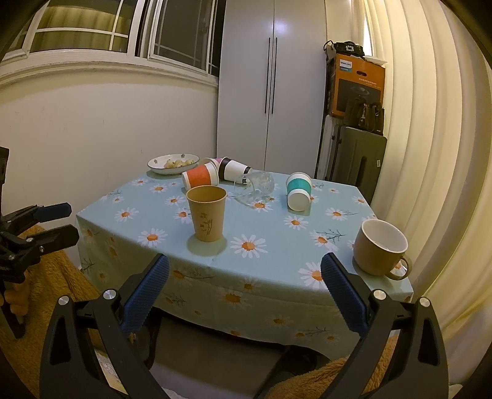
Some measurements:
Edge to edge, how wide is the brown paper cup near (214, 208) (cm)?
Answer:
5.8
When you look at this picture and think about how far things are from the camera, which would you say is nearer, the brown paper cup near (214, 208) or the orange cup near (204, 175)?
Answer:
brown paper cup
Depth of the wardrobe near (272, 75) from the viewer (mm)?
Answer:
1423
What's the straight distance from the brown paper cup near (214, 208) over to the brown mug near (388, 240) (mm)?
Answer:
338
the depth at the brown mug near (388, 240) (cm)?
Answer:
28.5
